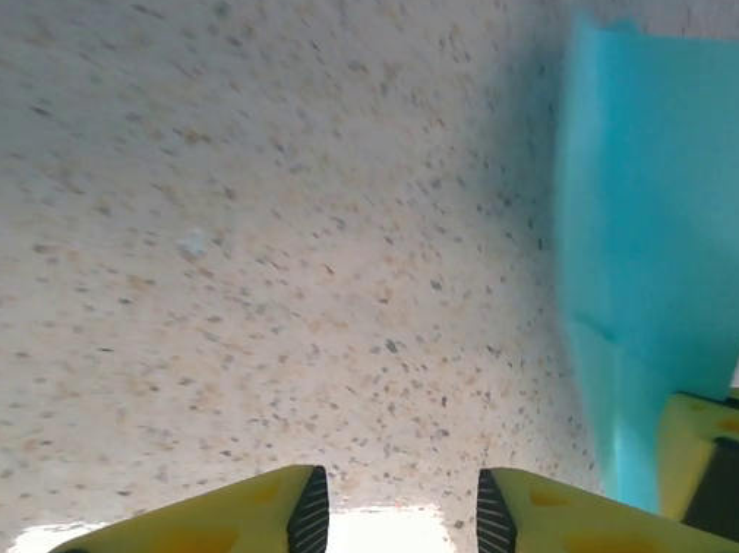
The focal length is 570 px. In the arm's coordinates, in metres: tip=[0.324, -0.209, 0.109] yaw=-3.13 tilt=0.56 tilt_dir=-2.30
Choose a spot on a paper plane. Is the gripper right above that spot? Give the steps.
Paper plane: pixel (672, 212)
Where the gripper would land: (285, 370)
Offset right in the picture ~ 0.107 m
Offset up in the picture ~ 0.051 m
Picture right, in the arm's axes = (cos(yaw), sin(yaw)) = (cos(-3.13), sin(-3.13)) = (-1.000, -0.012)
Picture up, in the arm's axes = (-sin(yaw), cos(yaw)) = (0.012, -1.000)
Move = offset right * picture right + offset up * picture up = 0.107 * (-1.000, -0.012) + 0.051 * (0.012, -1.000) = (-0.106, -0.052) m
Goal = tip + move = (0.324, -0.209) + (-0.106, -0.052) = (0.218, -0.261) m
Distance to move = sqrt((-0.106)**2 + (-0.052)**2) = 0.118 m
Lined up (within 0.02 m)? 0.118 >= 0.02, so no
